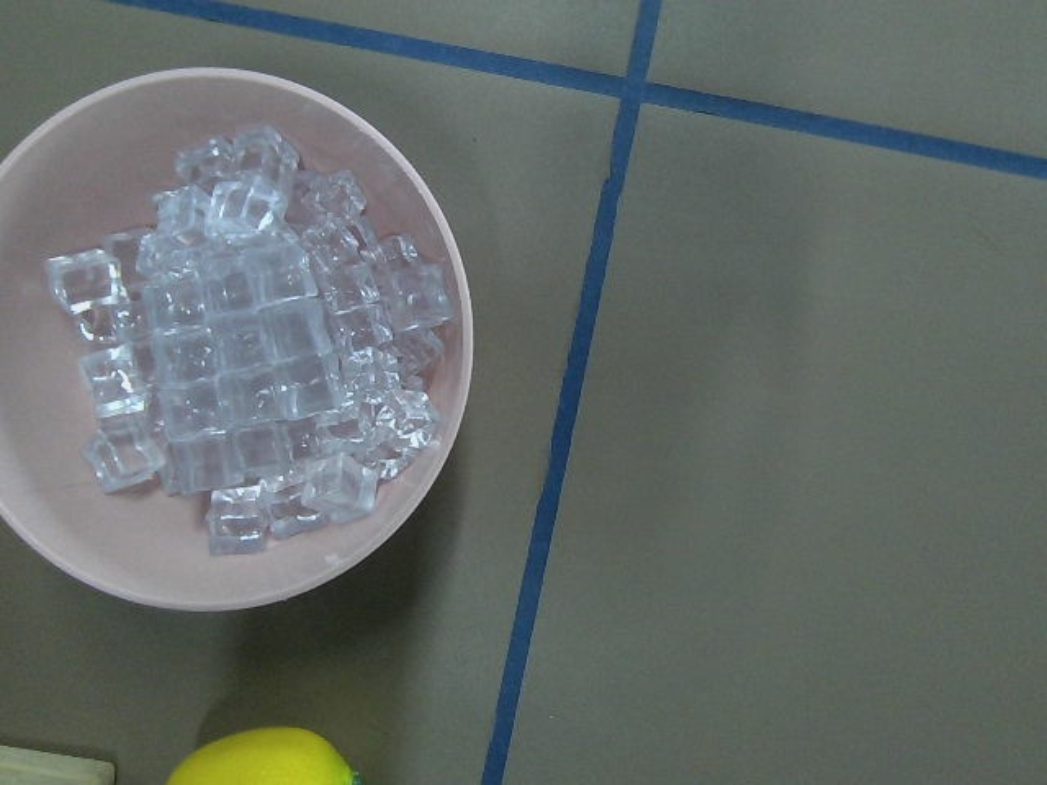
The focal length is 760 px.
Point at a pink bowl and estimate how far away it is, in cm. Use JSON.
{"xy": [77, 183], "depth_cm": 30.7}
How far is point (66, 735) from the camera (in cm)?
38.2
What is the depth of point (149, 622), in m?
0.380
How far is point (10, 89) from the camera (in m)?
0.378
